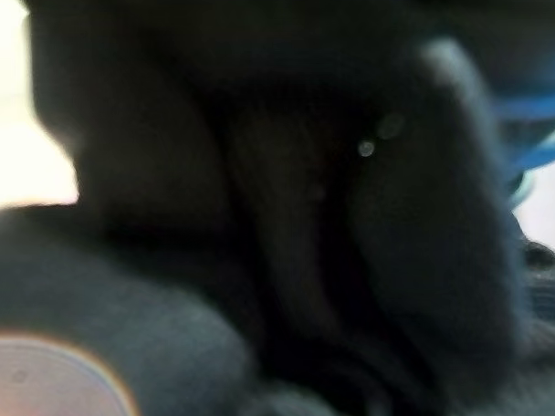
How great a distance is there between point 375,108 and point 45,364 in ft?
0.30

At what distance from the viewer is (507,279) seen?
56 millimetres

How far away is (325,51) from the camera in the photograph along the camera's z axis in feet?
0.21

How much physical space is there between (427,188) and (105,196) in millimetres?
80

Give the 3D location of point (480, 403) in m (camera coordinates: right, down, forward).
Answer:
(0.044, 0.042, 0.059)

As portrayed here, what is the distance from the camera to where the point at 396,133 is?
6.5 centimetres

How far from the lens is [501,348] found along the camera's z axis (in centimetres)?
5.9

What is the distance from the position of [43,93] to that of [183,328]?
0.196ft

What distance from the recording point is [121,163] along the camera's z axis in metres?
0.08

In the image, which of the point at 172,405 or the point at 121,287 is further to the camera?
the point at 121,287

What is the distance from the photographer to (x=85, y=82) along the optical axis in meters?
0.07

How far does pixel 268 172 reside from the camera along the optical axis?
0.249 ft

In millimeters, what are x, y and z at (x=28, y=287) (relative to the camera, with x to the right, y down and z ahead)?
(-58, 19, 66)

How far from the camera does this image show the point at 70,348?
6.0 centimetres

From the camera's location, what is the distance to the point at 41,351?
6.1 centimetres

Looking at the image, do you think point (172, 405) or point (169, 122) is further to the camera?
point (169, 122)

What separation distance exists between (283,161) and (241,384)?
2.08 inches

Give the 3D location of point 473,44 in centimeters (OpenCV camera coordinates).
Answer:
(4.1, -3.4, 6.2)

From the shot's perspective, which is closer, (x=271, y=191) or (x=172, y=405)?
(x=172, y=405)

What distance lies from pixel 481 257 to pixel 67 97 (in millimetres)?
96
